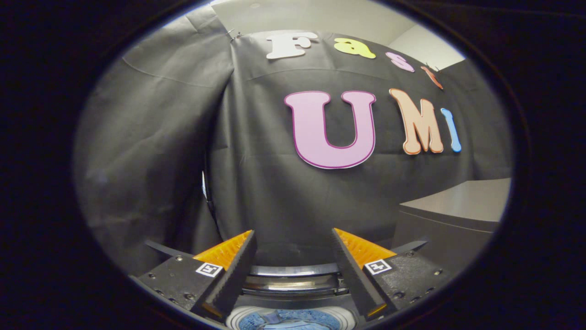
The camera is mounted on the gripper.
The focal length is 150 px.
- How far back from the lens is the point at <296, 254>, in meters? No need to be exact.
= 0.43
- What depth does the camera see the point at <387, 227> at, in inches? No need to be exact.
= 17
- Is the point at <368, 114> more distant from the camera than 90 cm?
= No.
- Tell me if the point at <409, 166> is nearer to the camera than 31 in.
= Yes.
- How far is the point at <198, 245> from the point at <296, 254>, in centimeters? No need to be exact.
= 31
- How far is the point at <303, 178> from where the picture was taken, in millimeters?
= 450
